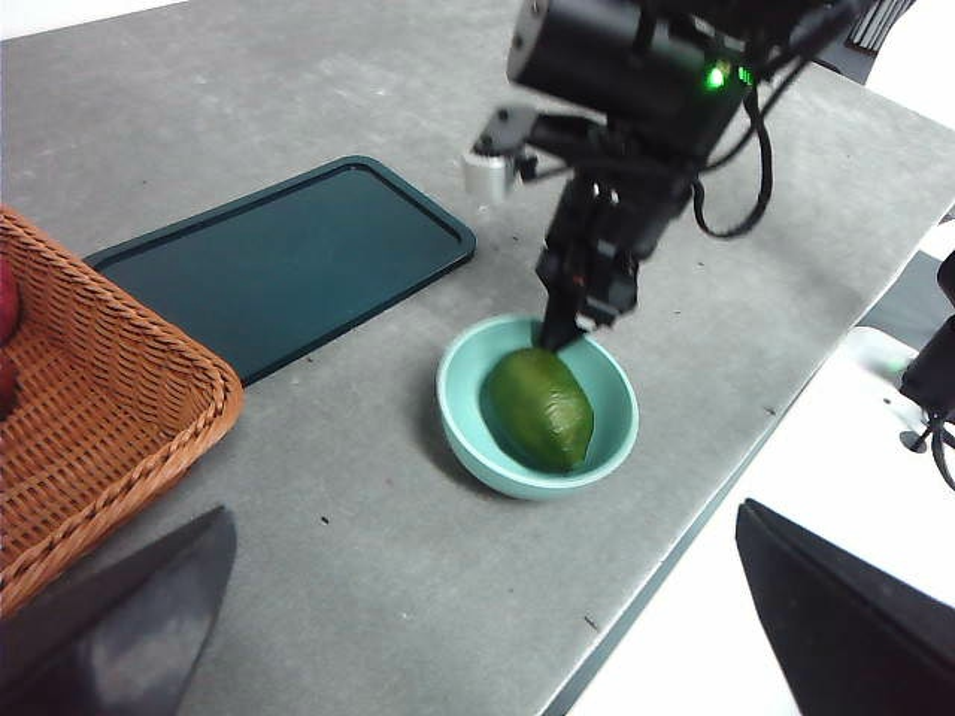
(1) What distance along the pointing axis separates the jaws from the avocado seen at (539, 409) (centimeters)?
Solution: 27.1cm forward.
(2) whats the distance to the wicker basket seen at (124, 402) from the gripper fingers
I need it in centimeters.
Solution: The wicker basket seen at (124, 402) is 37.1cm away.
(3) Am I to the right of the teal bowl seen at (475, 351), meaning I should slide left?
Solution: Yes
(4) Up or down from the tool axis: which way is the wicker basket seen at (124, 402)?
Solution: Shift down.
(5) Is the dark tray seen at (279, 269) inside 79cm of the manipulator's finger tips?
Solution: Yes
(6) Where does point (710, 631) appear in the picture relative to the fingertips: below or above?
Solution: In the picture, point (710, 631) is below the fingertips.
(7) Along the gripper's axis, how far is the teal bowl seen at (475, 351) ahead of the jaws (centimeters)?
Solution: I'd say 31.2cm.
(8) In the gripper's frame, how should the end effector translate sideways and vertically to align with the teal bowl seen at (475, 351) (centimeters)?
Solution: Go 1.0cm to the left and 7.9cm down.
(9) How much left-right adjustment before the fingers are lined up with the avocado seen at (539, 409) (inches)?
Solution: Estimate: 1.2in to the right.
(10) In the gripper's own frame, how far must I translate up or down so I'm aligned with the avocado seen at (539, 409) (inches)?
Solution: Shift 4.0in down.
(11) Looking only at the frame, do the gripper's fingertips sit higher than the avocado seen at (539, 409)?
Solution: No.
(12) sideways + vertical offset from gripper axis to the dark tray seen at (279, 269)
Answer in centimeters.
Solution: Go 16.0cm to the left and 4.6cm down.
